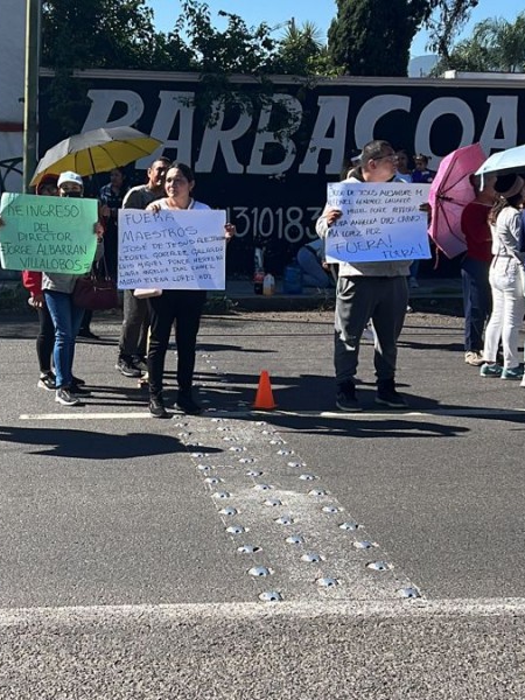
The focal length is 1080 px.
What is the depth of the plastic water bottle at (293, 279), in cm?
1362.5
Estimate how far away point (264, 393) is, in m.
7.918
